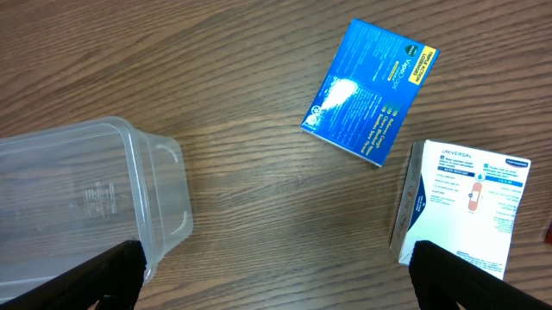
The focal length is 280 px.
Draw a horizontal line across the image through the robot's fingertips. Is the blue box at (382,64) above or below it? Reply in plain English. The blue box at (382,64) appears above the robot's fingertips in the image.
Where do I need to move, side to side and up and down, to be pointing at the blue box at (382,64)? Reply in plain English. Aiming the tool tip at the blue box without moving forward requires 0.095 m right and 0.041 m up.
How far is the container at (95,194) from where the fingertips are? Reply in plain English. Right now, the container is 0.312 m from the gripper tips.
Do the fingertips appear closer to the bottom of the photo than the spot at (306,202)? Yes.
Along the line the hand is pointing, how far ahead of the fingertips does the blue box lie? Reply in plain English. Along the gripper's pointing direction, the blue box lies ahead of the fingertips by 0.186 m.
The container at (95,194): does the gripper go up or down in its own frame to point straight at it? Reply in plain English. In the gripper's frame, pointing straight at the container at (95,194) requires the gripper to move down.
